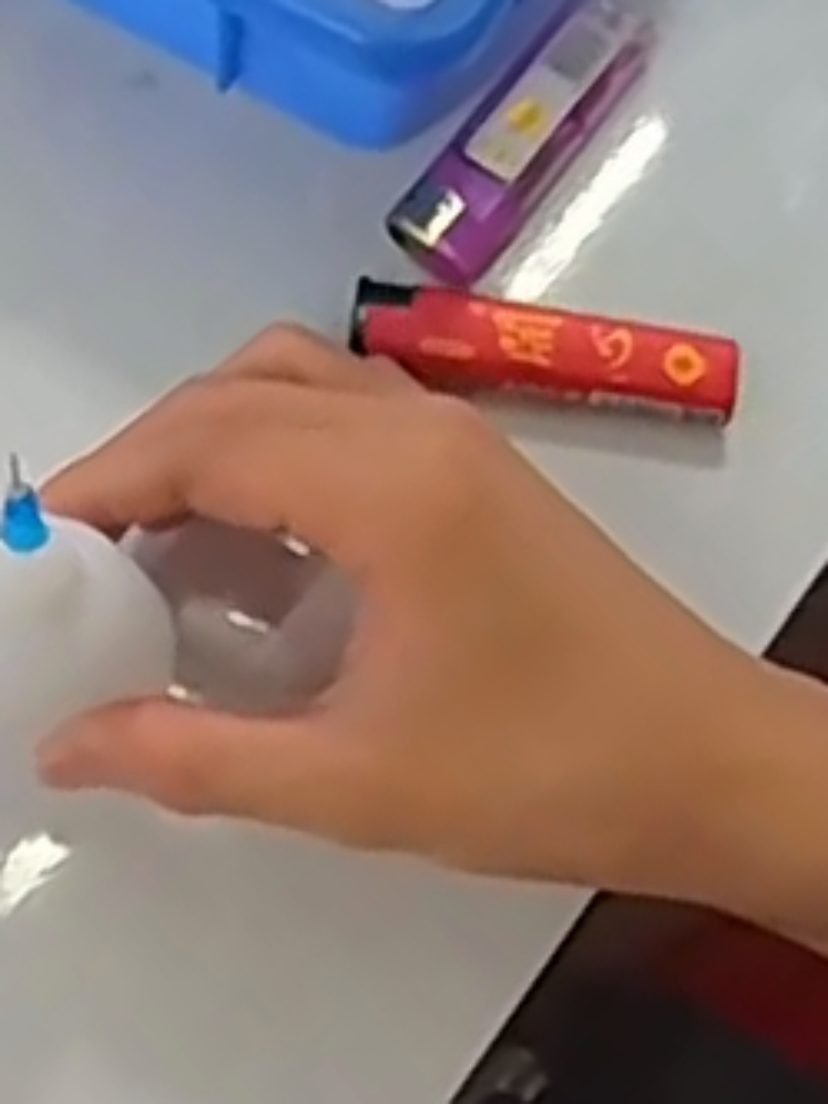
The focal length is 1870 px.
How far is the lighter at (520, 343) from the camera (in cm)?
38.3
